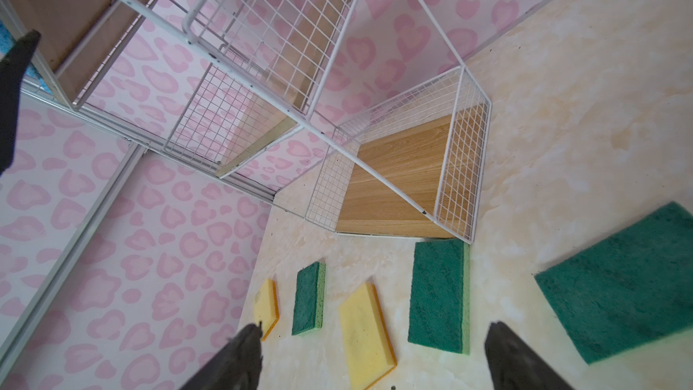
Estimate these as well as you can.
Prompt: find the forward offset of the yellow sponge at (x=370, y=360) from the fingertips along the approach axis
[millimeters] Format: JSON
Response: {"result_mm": 148}

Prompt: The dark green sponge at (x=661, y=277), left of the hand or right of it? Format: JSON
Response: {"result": "right"}

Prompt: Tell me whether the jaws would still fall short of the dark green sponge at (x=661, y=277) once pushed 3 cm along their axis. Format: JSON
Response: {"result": true}

